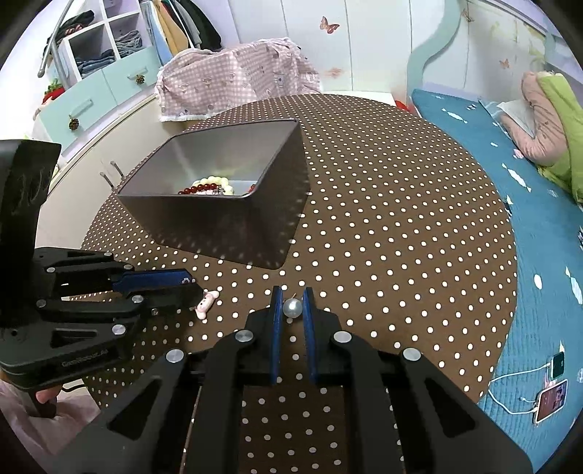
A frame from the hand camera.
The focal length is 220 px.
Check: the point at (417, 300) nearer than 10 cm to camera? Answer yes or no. no
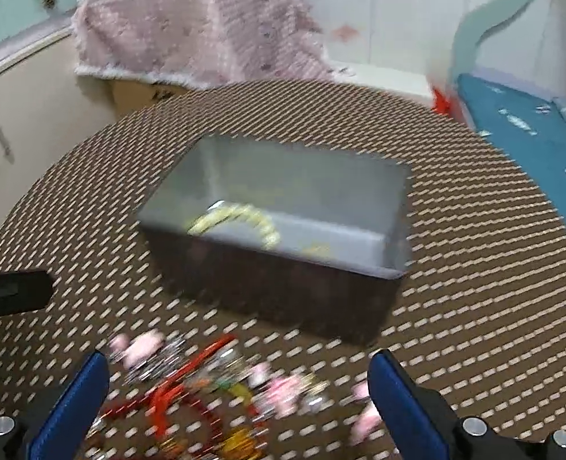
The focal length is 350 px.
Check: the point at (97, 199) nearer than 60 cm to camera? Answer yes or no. yes
